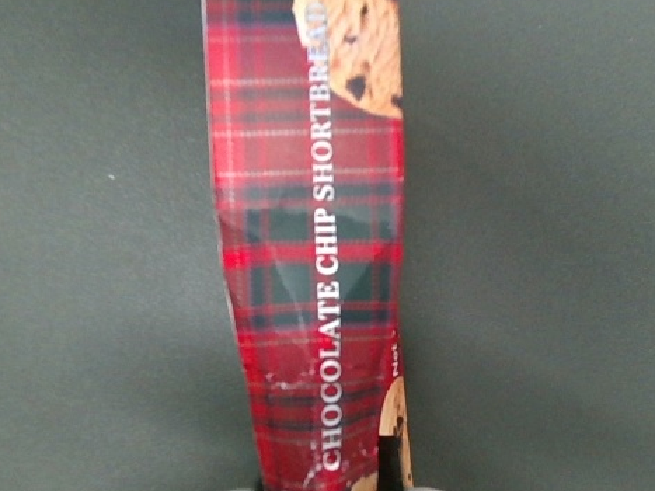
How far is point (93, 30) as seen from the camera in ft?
0.573

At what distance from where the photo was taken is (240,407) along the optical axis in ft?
0.561

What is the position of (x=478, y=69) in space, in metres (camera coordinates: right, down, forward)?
(0.049, -0.057, 0.177)

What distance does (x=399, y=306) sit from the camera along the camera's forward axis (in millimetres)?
173

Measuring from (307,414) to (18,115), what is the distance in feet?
0.441

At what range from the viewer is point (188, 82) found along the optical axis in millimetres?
174

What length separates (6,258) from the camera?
17.1 cm

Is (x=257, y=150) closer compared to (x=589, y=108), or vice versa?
(x=257, y=150)

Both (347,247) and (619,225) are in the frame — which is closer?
(347,247)

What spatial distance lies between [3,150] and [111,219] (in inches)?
1.45

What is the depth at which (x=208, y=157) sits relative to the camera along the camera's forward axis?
0.570ft

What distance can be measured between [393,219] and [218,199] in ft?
0.101

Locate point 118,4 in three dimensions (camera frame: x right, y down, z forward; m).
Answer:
(-0.063, -0.072, 0.175)

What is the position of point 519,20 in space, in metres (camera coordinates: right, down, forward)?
(0.063, -0.074, 0.178)

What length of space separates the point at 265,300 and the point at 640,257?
14.0 cm

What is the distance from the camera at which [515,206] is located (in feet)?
0.574

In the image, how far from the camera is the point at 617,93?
17.8 cm

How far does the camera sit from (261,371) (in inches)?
3.92

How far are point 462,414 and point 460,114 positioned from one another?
0.098 metres

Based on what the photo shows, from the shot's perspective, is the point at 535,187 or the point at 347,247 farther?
the point at 535,187

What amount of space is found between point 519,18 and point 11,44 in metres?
0.157
